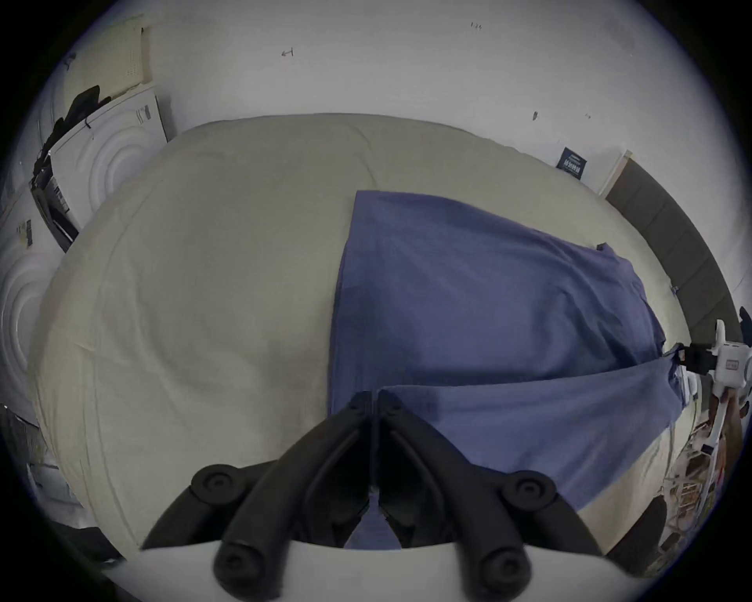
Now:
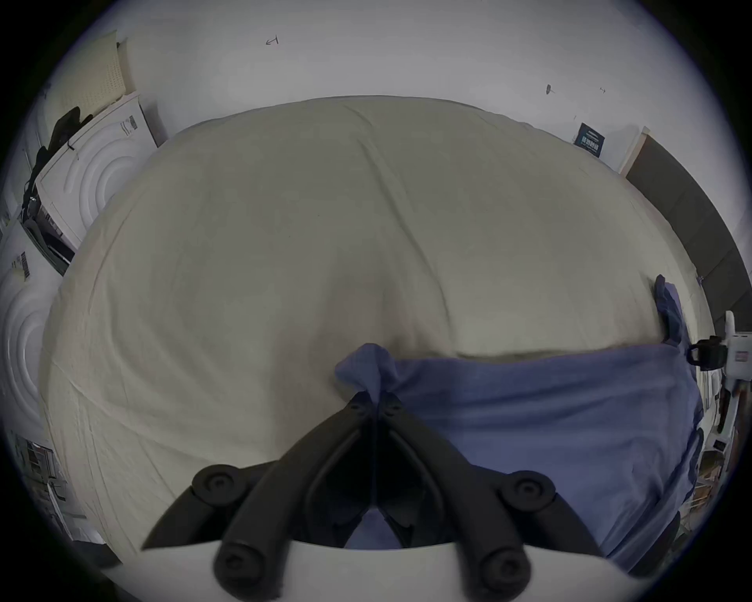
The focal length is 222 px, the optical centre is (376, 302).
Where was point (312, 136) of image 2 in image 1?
[323, 148]
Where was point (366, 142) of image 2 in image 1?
[369, 157]
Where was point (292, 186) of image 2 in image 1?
[310, 187]
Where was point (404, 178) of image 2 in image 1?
[399, 188]
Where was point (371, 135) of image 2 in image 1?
[373, 152]
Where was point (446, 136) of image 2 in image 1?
[436, 156]
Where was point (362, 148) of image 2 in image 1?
[366, 162]
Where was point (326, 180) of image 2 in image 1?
[338, 185]
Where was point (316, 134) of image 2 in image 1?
[326, 146]
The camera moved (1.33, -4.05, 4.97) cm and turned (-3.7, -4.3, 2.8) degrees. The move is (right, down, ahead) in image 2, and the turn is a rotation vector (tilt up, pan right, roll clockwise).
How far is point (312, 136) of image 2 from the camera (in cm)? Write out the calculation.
Match in image 1: (323, 148)
Lens distortion: too large to triangulate
Estimated depth ~ 27.2 cm
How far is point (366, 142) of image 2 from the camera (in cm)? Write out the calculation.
Match in image 1: (369, 157)
Lens distortion: too large to triangulate
Estimated depth ~ 25.5 cm
